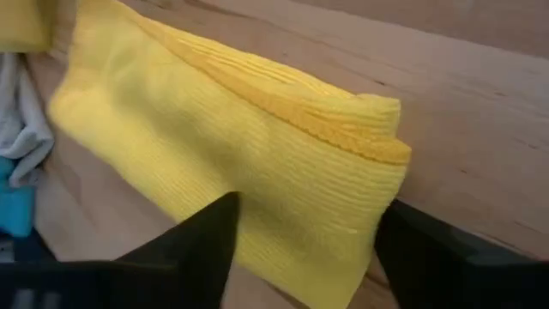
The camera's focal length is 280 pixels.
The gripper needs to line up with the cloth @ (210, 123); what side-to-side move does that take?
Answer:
It comes to 3.9 centimetres left.
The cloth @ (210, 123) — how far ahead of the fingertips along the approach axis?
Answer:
The cloth @ (210, 123): 2.1 centimetres.
